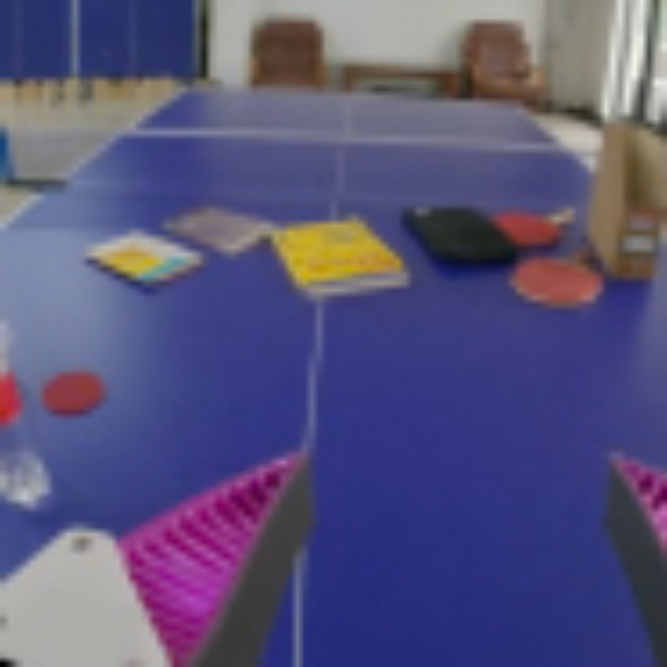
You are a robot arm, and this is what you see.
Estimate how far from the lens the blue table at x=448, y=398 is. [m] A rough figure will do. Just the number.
0.80

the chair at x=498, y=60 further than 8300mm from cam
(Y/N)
N

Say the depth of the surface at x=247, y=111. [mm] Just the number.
2286

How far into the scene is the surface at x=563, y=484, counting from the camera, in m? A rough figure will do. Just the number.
0.66

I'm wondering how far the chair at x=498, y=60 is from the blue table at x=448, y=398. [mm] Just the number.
5919

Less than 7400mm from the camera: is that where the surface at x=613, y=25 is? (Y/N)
Y

